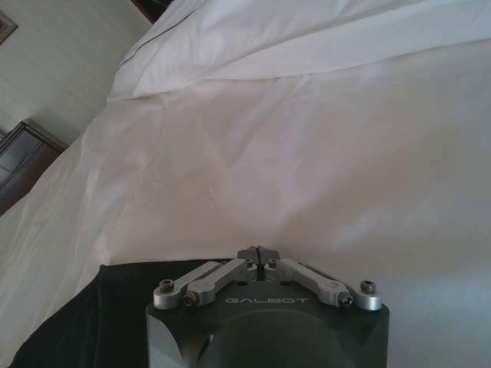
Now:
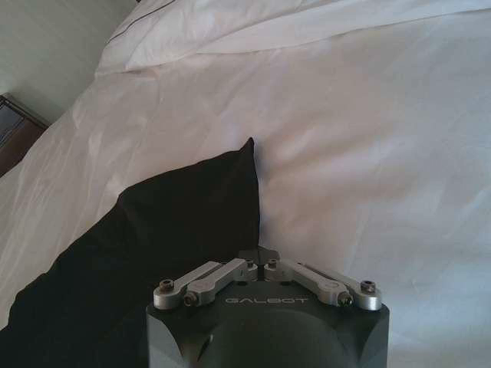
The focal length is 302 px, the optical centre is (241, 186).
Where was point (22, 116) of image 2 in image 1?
[41, 140]
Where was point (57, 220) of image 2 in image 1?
[41, 280]
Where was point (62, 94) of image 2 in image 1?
[80, 118]
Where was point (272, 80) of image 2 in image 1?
[301, 118]
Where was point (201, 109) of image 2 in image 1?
[207, 153]
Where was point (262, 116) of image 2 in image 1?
[289, 173]
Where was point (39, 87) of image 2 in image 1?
[58, 111]
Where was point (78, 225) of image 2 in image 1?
[59, 293]
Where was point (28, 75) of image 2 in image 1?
[48, 101]
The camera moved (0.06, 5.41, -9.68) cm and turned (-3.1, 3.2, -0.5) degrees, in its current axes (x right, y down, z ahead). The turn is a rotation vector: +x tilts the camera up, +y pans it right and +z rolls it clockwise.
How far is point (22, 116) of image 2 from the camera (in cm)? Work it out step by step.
In image 1: (41, 140)
Lens distortion: small
Without the rotation = (41, 140) rotated by (3.1, -3.2, 0.5) degrees = (14, 119)
Parallax in x = 14 - 22 = -8 px, too small to triangulate
Estimated depth ~ 251.5 cm
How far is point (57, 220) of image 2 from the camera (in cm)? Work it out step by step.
In image 1: (41, 280)
Lens distortion: small
Without the rotation = (41, 280) rotated by (3.1, -3.2, 0.5) degrees = (18, 264)
Parallax in y = 264 - 220 = 44 px
Pixels from centre = 264 - 186 = 78 px
Depth = (focal length * move down - pixels from centre * move ahead) / parallax = (302 * 5.41 - 78 * (-9.68)) / 44 = (1633.82 - (-755.04)) / 44 = 2388.86 / 44 = 54.3 cm
